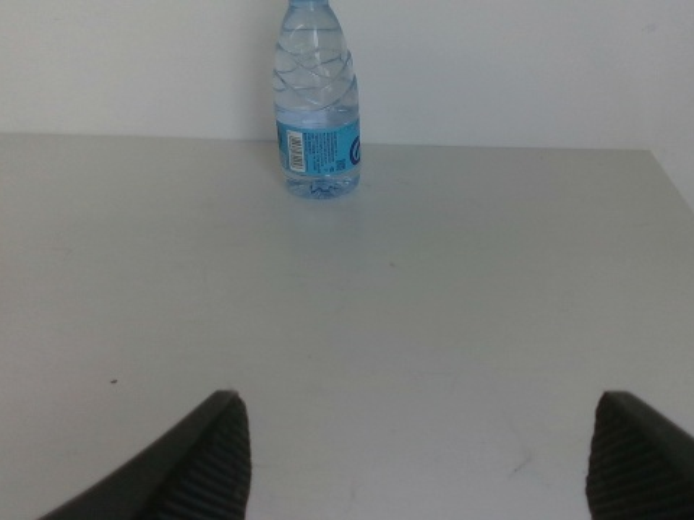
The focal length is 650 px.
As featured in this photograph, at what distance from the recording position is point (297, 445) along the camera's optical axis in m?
0.310

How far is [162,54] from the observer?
617 mm

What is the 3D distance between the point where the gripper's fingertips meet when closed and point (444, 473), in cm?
18.8

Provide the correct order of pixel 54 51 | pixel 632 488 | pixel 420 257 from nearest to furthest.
1. pixel 632 488
2. pixel 420 257
3. pixel 54 51

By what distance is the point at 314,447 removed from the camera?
0.309m

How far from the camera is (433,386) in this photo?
1.126 feet

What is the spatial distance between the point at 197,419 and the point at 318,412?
0.760 ft

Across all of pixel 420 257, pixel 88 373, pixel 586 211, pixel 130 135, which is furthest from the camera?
pixel 130 135

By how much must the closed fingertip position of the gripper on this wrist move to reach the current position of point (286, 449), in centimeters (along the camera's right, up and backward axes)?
(-4.1, -5.7, -19.0)

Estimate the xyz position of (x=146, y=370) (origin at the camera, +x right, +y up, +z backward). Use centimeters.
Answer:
(-10.9, -6.0, -36.2)

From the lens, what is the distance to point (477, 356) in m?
0.364

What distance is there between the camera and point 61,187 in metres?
0.579

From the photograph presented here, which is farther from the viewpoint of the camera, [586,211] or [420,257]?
[586,211]

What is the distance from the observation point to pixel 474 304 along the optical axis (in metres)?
0.409

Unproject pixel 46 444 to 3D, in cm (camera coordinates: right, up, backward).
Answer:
(-14.1, -8.7, -31.6)

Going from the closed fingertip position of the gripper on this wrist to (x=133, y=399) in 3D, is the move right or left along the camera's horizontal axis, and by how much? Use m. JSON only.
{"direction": "left", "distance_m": 0.122}

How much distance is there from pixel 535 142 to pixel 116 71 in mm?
405

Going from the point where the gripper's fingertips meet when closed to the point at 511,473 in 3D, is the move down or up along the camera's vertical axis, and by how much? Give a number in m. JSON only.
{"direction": "down", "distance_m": 0.063}

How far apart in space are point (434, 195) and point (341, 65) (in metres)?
0.133

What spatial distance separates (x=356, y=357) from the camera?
36.6 cm

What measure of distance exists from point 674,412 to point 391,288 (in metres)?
0.182

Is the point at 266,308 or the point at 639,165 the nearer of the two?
the point at 266,308

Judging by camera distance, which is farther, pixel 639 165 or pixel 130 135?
pixel 130 135

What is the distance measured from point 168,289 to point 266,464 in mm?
172

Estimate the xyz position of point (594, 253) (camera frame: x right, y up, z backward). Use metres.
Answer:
(0.177, 0.005, -0.459)

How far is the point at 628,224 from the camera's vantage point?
49.5 cm

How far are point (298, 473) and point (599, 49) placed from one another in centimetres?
46.3
